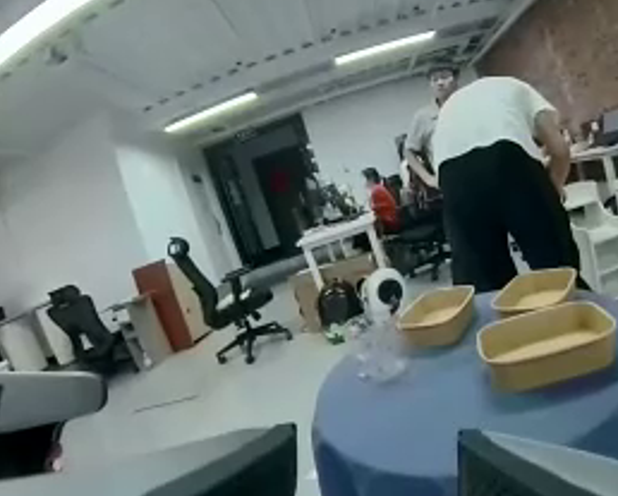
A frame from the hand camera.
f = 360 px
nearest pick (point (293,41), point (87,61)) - point (87,61)
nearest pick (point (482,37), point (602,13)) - point (602,13)
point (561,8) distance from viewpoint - 8.5 ft
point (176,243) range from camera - 9.5 ft
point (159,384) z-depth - 9.6 ft
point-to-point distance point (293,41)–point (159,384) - 12.0 ft
